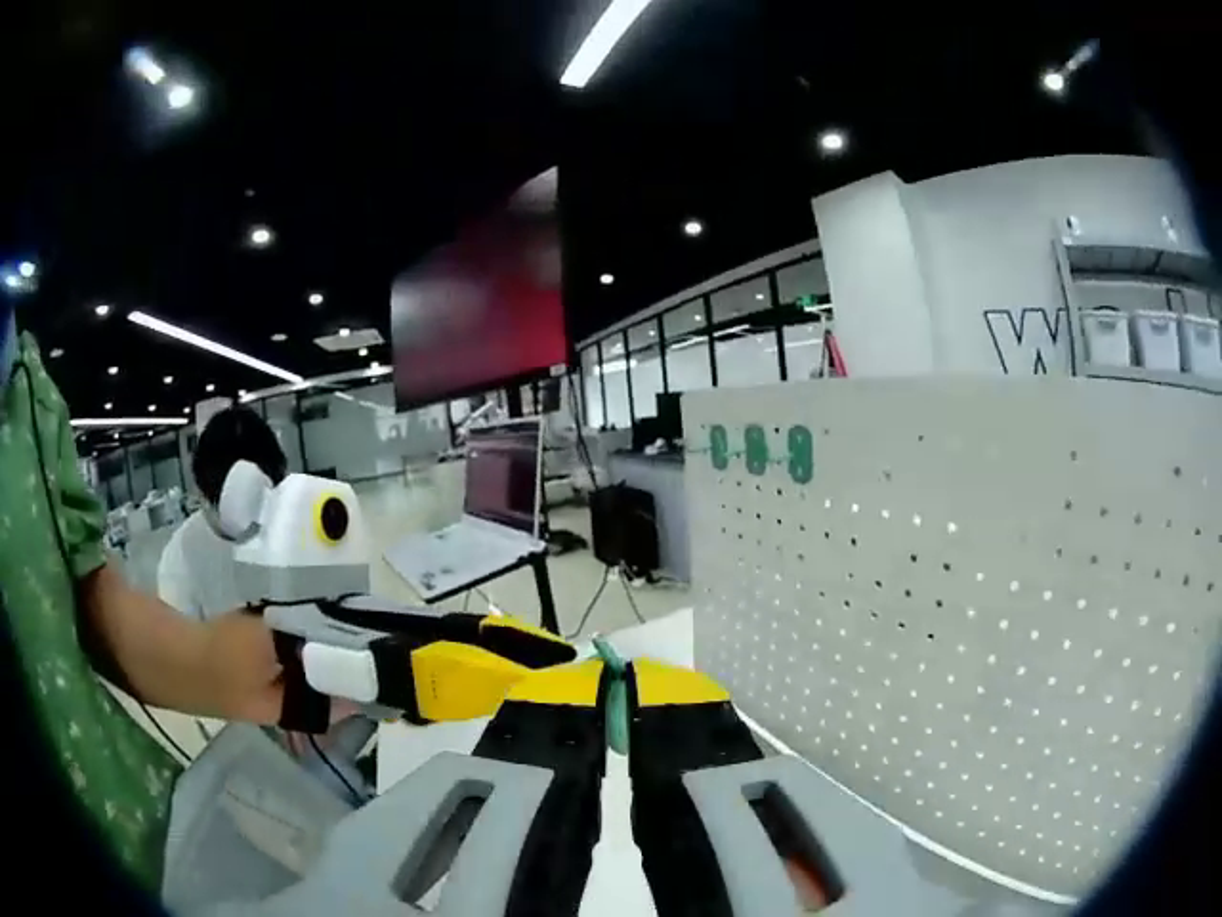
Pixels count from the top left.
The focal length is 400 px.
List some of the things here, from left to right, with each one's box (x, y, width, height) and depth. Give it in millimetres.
1. laptop: [384, 418, 162, 184]; 839 mm
2. large display screen: [390, 170, 179, 241]; 648 mm
3. black speaker: [590, 483, 71, 92]; 2717 mm
4. black computer monitor: [632, 416, 31, 37]; 2957 mm
5. black computer monitor: [655, 392, 29, 49]; 2962 mm

